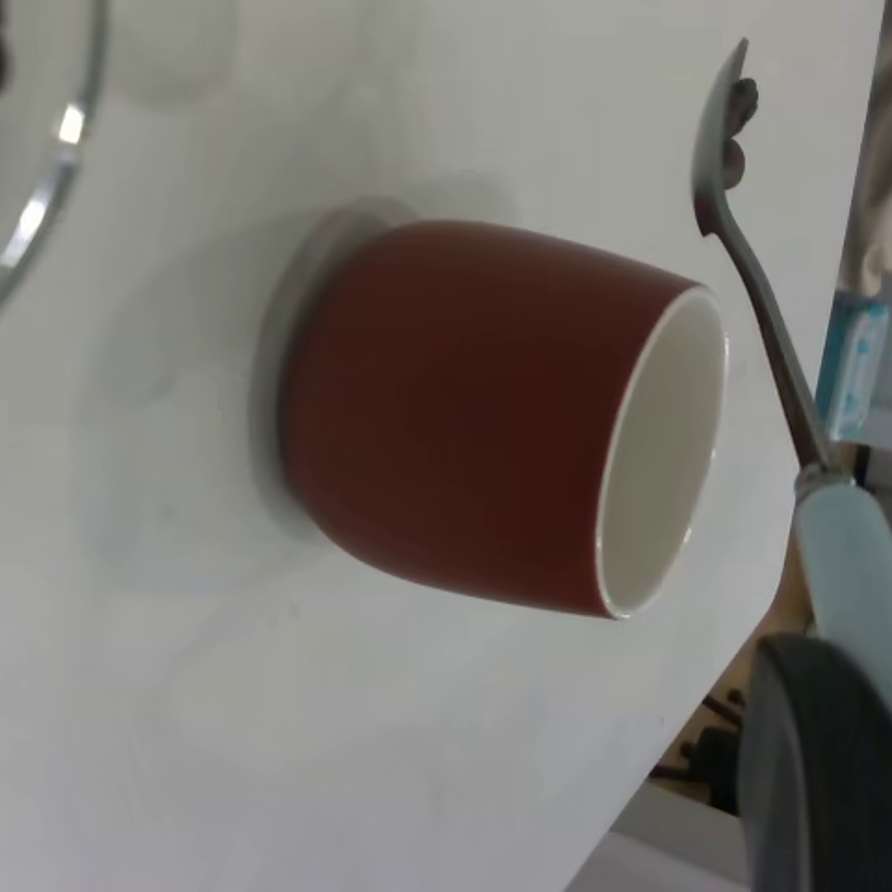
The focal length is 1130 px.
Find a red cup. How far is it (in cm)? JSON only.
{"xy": [504, 391], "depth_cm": 24.7}
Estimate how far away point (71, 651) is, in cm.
24.3
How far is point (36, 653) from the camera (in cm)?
23.5
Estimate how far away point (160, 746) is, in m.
0.277
